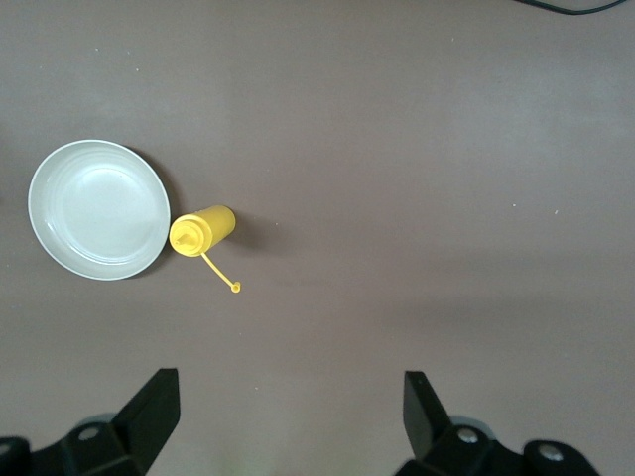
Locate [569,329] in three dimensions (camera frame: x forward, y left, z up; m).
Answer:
(0.600, -0.393, -0.142)

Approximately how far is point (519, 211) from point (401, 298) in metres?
0.217

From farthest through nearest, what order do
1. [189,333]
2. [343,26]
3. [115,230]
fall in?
[189,333] → [115,230] → [343,26]

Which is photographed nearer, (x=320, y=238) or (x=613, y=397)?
(x=320, y=238)

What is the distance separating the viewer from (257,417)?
625mm

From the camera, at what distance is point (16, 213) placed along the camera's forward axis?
56.0 cm

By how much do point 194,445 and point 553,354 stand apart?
1.976ft

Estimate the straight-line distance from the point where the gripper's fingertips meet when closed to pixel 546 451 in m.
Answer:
0.096

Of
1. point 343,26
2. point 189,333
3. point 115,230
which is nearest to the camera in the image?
point 343,26

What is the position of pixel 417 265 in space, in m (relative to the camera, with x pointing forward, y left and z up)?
(0.578, -0.146, -0.039)

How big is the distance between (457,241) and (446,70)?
24.2 centimetres

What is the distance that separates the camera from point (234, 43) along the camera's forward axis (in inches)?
20.43

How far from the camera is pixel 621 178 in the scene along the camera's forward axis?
55.7cm

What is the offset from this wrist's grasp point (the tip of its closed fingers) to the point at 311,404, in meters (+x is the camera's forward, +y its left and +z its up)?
(0.457, 0.004, -0.207)

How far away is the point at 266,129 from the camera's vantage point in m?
0.540

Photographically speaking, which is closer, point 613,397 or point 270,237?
point 270,237

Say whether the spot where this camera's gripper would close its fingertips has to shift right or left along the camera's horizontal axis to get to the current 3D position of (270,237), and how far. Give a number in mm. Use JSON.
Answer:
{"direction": "left", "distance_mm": 62}

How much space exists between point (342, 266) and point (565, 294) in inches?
13.70

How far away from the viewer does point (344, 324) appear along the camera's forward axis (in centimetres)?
59.5

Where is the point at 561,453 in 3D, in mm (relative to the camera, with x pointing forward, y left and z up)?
(94, -59, -53)

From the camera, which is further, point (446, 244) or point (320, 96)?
point (446, 244)

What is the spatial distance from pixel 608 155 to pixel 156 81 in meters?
0.652

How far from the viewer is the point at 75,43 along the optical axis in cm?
51.8

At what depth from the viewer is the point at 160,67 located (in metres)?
0.524

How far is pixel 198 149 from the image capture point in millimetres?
544

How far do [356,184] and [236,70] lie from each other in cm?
22.9

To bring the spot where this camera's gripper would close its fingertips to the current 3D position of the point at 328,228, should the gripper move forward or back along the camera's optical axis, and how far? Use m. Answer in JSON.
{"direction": "forward", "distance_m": 0.402}
